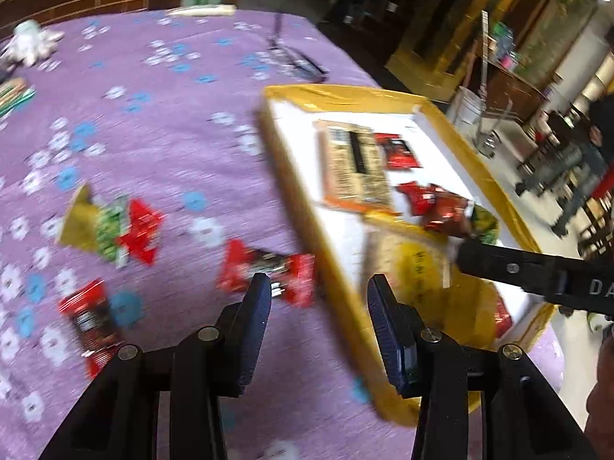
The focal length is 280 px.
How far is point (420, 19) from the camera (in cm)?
168.5
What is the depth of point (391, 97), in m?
0.335
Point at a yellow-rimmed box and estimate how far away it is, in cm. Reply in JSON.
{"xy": [463, 305], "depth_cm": 17.2}
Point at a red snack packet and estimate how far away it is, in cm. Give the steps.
Location: (290, 272)
Edges: (223, 263), (313, 282)
Span in pixels = sqrt((313 - 223)^2 + (282 - 263)^2) = 92 px
True span ≈ 6.2 cm
Depth = focal length * true span / span in pixels = 280 * 6.2 / 92 = 18.9 cm
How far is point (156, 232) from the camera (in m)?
0.167
